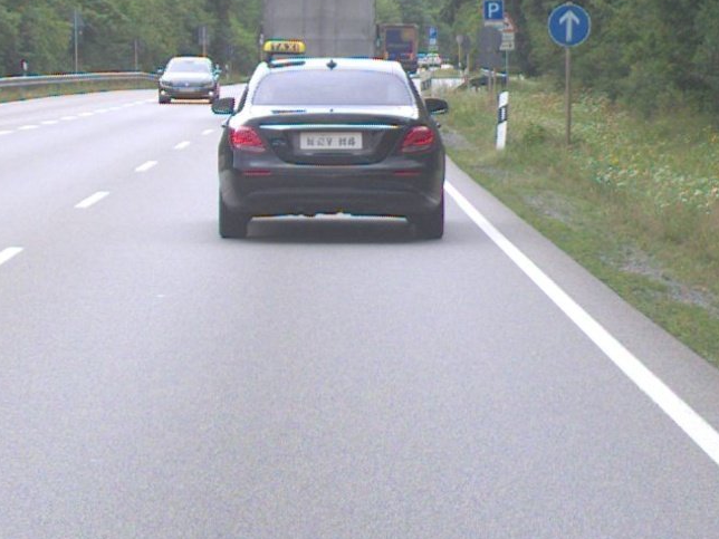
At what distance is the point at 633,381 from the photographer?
18.0 meters

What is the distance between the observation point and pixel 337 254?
28771 mm

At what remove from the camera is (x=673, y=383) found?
1780 centimetres

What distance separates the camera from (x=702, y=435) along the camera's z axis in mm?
15410
